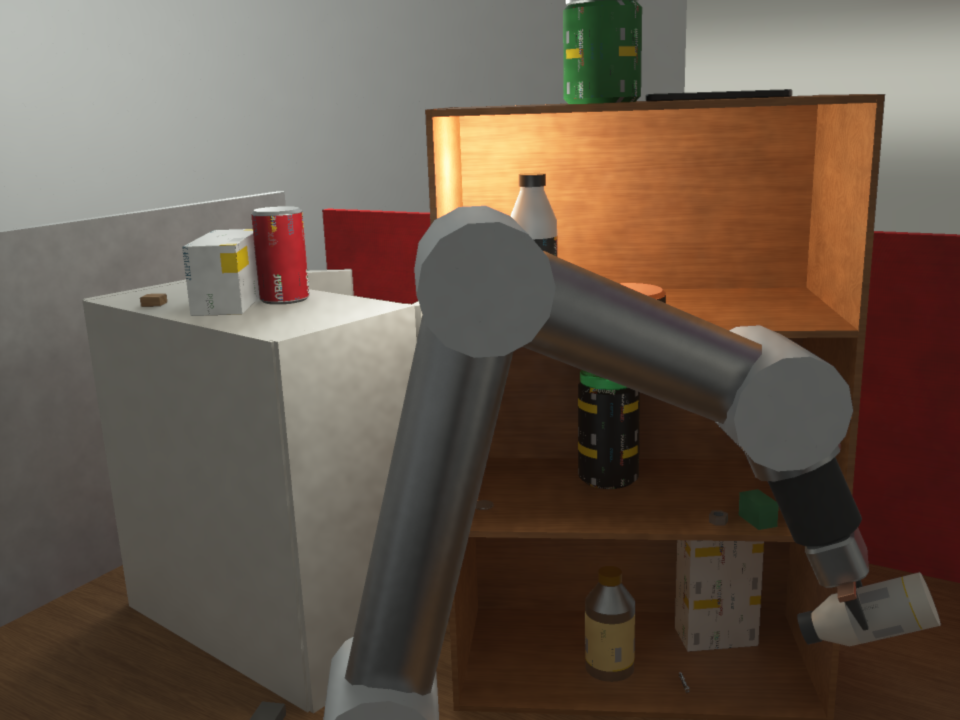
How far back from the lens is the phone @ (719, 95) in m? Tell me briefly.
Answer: 1.006 m.
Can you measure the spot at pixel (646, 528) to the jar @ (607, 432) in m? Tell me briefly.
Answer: Looks like 0.138 m.
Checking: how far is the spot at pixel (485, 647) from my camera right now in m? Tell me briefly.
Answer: Estimated at 1.267 m.
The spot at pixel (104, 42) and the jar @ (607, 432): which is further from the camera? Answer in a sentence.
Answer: The more distant is the spot at pixel (104, 42).
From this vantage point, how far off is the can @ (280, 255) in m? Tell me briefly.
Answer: Roughly 1.197 m from the viewpoint.
